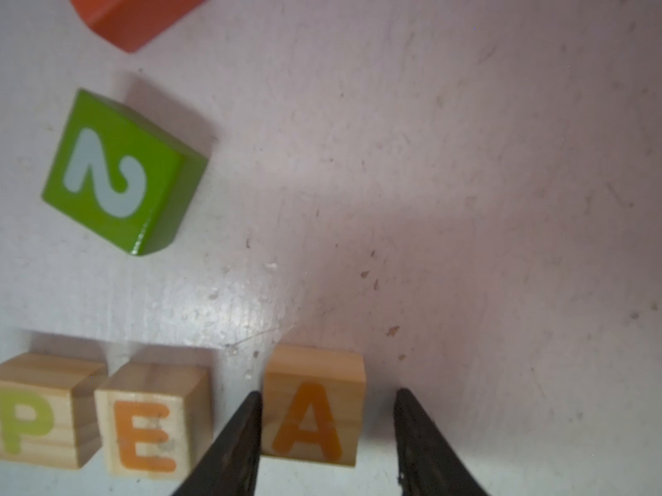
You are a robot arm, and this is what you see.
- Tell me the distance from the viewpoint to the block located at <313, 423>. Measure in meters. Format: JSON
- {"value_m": 0.082}
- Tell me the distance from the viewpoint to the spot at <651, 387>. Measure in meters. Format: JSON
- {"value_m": 0.094}
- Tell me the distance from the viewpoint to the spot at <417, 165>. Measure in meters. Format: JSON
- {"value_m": 0.085}
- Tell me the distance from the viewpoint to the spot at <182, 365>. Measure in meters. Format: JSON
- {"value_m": 0.101}
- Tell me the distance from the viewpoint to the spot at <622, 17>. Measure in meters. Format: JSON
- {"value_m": 0.076}
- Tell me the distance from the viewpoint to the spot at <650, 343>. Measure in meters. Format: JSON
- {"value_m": 0.092}
